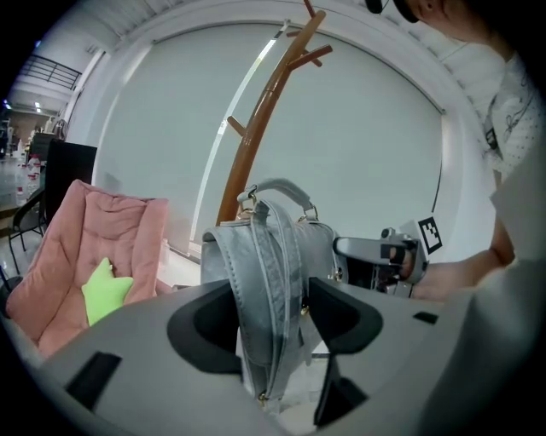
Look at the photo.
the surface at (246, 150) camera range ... 194 millimetres
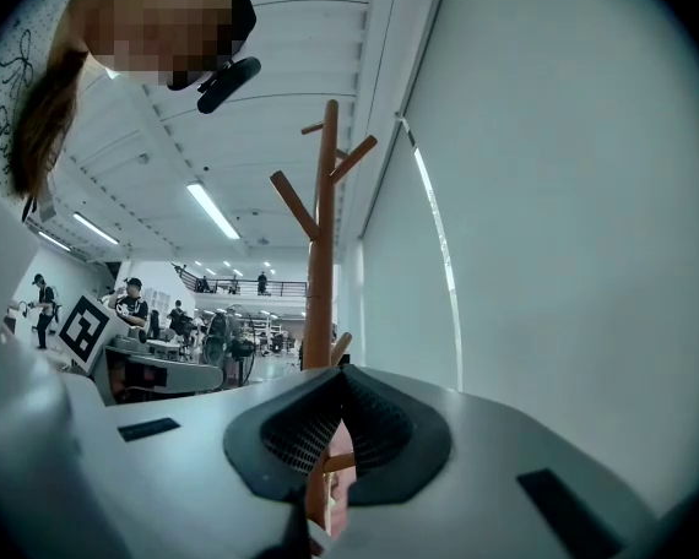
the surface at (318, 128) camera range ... 376 millimetres
